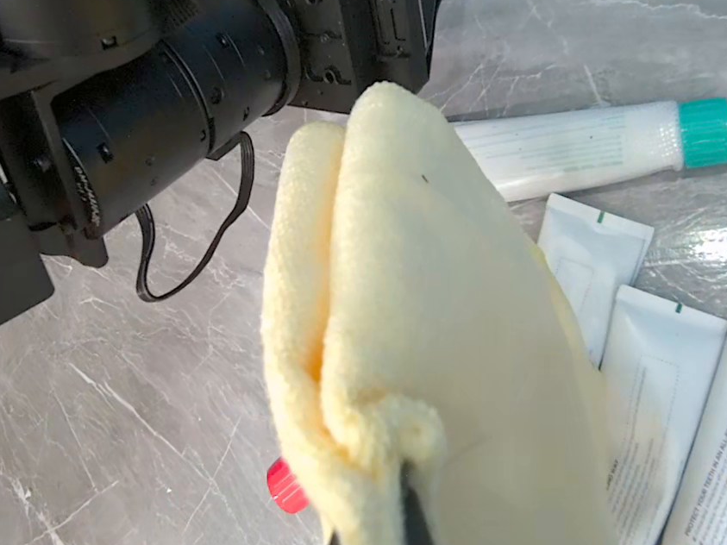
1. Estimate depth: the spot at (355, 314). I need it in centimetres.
~9.2 cm
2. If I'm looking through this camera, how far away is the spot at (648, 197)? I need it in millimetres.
~273 mm
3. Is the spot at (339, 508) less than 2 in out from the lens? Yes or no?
No
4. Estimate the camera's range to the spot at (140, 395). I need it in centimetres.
~41.6 cm
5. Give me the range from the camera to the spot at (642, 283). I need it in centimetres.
~27.3 cm
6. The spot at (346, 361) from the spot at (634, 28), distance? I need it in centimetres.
~26.9 cm
